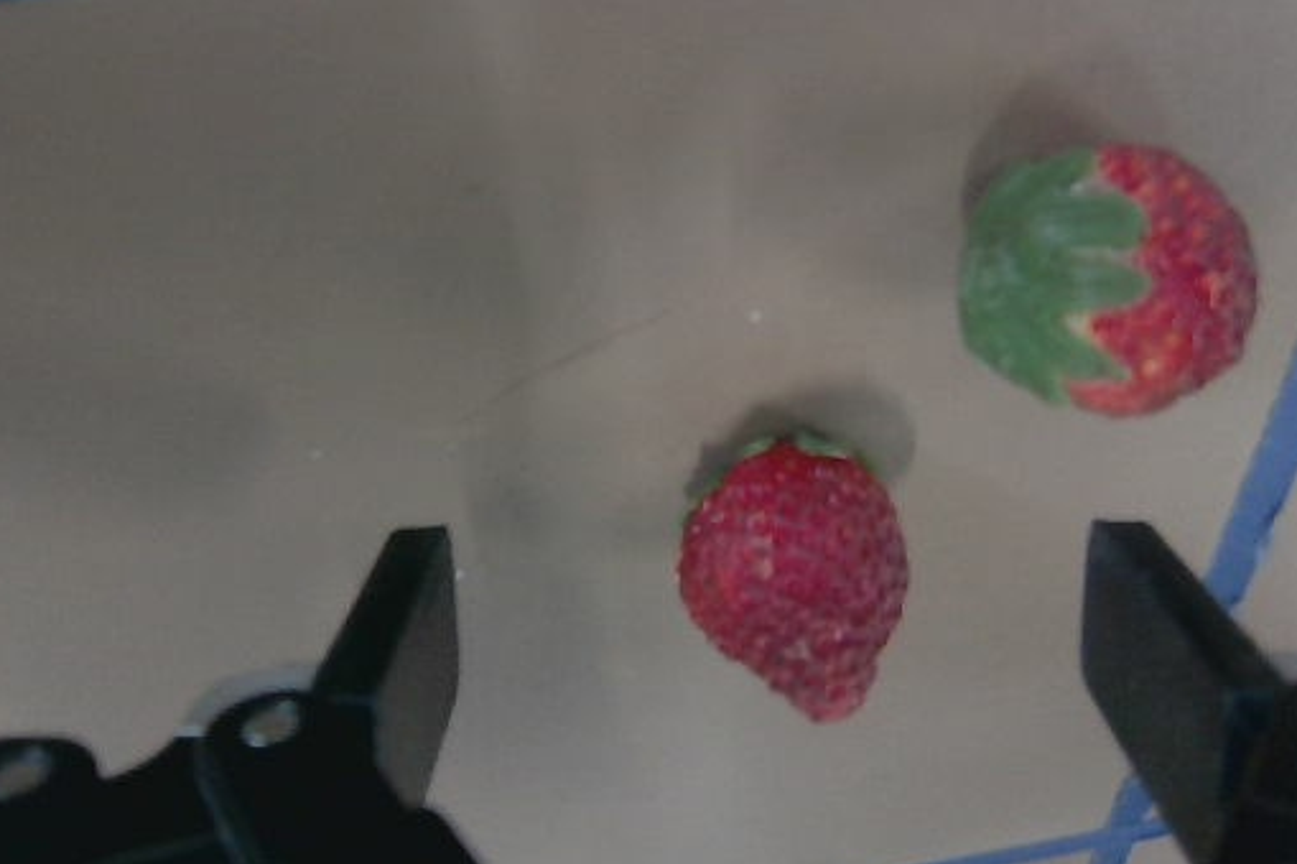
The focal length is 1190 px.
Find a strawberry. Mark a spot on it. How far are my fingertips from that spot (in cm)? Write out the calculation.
Where the fingertips would meet: at (767, 564), depth ≈ 15.9 cm
Strawberry: at (1107, 263), depth ≈ 12.7 cm
Forward = object depth - fingertip depth = 12.7 - 15.9 = -3.2 cm
Right of the fingertips ≈ 3.4 cm
Down from the fingertips ≈ -4.0 cm
Total distance = sqrt(forward^2 + right^2 + down^2) = sqrt((-3.2)^2 + 3.4^2 + (-4.0)^2) = 6.1 cm
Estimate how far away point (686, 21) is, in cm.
12.4
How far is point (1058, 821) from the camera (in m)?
0.263
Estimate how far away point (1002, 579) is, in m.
0.199
